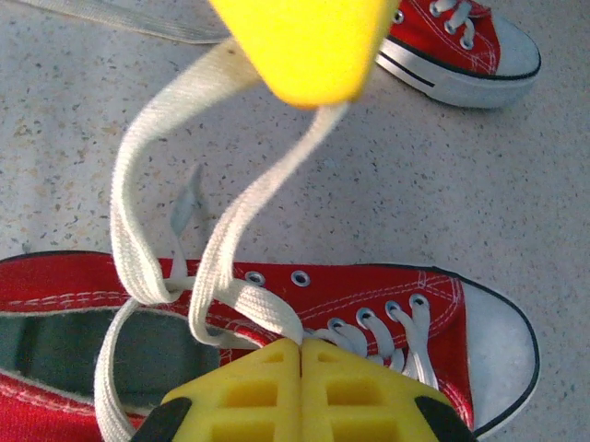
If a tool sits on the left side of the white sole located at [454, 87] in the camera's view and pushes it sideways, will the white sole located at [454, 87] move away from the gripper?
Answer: yes
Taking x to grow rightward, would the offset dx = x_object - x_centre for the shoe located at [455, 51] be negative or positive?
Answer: positive
